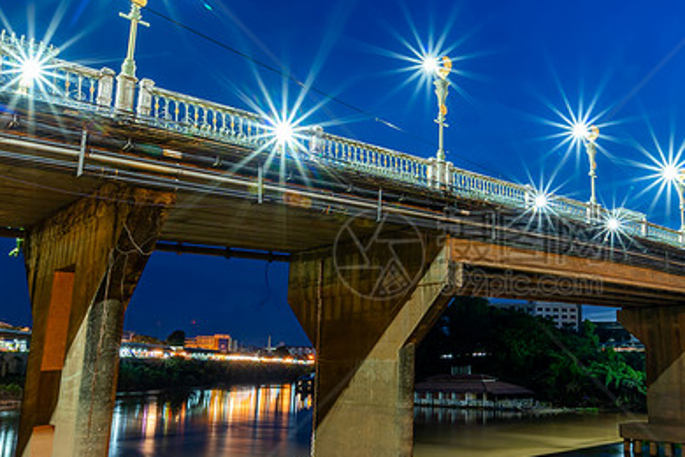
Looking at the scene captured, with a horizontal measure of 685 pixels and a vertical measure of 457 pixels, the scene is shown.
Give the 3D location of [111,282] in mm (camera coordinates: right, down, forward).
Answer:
(-4604, 1168, 14347)

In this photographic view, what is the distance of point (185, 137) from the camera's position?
14.0 meters

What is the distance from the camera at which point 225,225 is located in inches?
731

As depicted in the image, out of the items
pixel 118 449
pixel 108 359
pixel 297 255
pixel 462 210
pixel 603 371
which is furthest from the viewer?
pixel 603 371

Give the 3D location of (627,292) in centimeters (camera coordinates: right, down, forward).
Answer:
(1279, 289, 2614)

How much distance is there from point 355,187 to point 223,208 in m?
3.24

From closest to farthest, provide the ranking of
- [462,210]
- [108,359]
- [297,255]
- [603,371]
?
[108,359] < [462,210] < [297,255] < [603,371]

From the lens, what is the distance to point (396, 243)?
18879 mm

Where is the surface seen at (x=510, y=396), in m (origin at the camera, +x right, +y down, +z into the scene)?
(18.10, 18.06, 64.47)

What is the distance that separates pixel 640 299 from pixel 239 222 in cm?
2120

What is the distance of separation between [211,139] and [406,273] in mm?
7062

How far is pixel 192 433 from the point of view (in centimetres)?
5121

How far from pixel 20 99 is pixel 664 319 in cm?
2946

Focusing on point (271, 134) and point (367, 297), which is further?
point (367, 297)

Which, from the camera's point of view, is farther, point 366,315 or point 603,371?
point 603,371

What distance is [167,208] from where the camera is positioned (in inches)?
574

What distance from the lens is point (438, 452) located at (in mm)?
38778

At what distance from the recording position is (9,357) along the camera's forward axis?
256 feet

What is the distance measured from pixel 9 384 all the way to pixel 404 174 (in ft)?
218

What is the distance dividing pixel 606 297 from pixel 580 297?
50.9 inches

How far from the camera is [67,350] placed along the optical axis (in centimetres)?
1478

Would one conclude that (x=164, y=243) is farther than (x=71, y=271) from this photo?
Yes

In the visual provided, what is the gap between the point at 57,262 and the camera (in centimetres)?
1715
